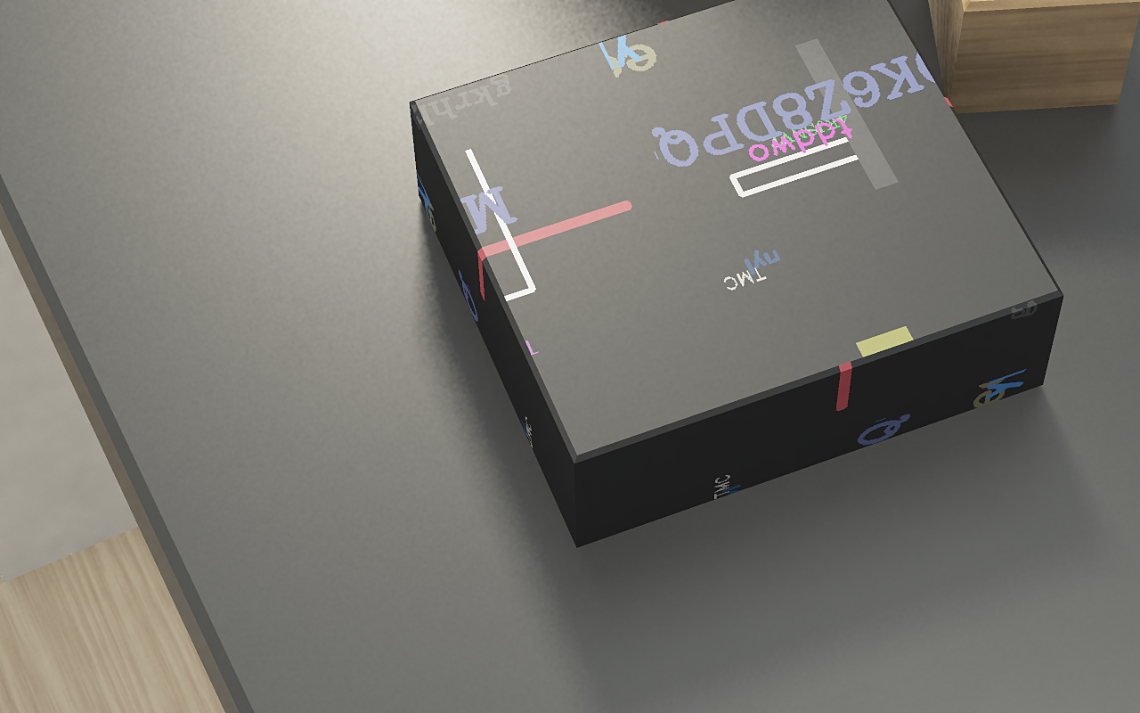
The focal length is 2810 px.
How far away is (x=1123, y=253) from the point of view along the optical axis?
19.27 inches

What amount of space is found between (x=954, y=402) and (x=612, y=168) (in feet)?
0.226

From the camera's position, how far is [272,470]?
1.536 ft

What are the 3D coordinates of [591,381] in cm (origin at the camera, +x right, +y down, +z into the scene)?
(0.3, 0.4, 44.3)

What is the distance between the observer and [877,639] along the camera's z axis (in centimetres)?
44.9

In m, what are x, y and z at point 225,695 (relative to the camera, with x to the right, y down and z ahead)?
(-0.056, 0.055, 0.459)

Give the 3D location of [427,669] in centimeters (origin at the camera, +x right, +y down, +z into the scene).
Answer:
(-2.3, 5.0, 44.8)

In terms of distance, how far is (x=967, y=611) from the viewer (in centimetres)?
45.2

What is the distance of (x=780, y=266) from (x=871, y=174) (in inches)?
0.95

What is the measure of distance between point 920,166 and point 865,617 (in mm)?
75

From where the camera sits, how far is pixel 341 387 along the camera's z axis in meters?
0.477

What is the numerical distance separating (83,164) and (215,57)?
0.108ft

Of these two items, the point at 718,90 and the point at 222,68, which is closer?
the point at 718,90

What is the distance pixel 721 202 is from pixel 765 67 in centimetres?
2.9

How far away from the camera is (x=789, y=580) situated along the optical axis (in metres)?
0.455

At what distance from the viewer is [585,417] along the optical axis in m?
0.439

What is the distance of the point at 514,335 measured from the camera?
45.0 cm

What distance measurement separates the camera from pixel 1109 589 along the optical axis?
45.4 centimetres

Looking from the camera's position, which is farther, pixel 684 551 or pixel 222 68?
pixel 222 68

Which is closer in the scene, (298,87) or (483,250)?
(483,250)
